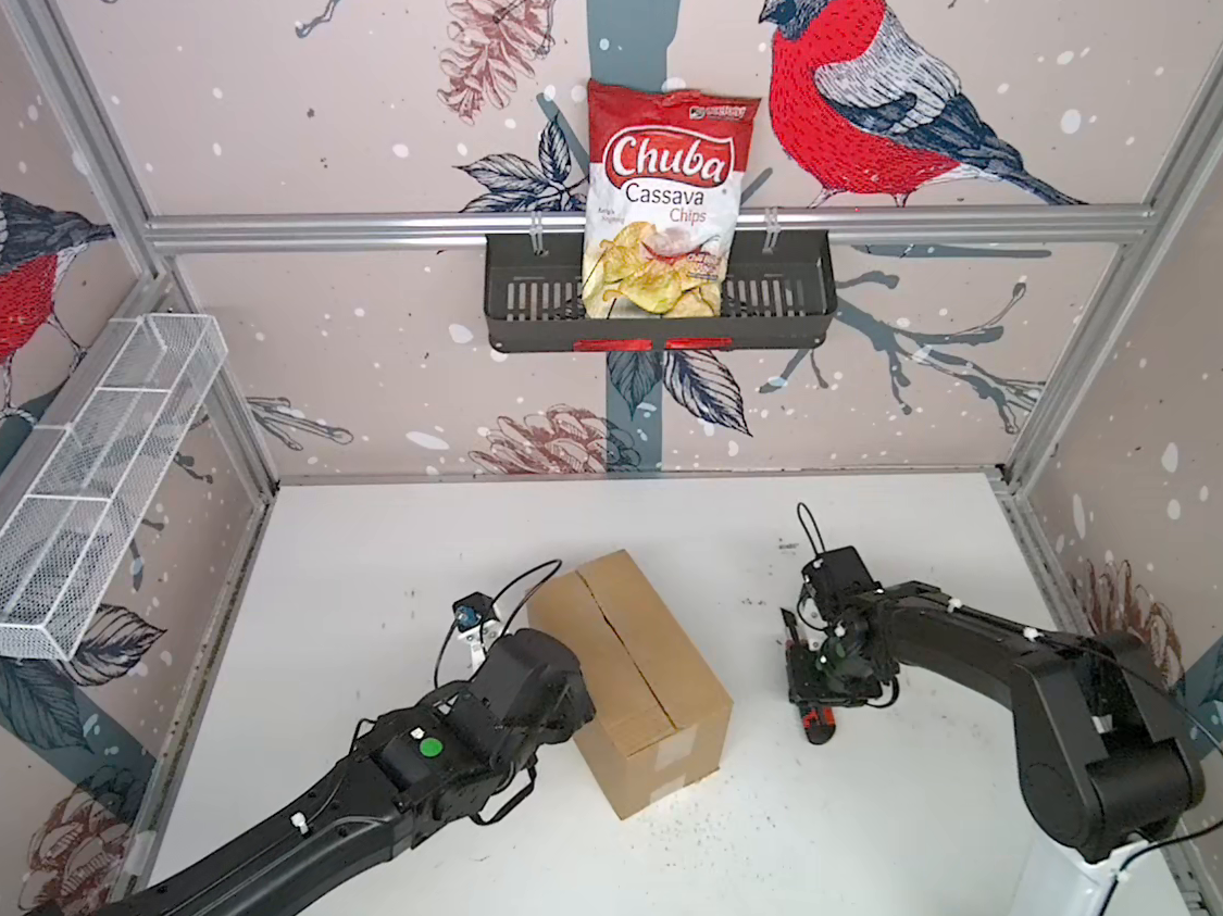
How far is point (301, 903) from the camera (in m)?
0.48
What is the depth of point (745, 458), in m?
1.25
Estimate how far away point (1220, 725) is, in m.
0.87
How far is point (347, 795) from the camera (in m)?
0.51
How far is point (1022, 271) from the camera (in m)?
1.02
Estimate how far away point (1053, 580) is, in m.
1.16
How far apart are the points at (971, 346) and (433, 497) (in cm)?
82.6
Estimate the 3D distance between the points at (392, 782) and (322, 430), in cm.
81.8
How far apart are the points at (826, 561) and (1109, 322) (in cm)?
56.7
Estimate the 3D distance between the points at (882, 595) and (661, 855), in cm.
37.6
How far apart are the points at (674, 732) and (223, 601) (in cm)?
73.4
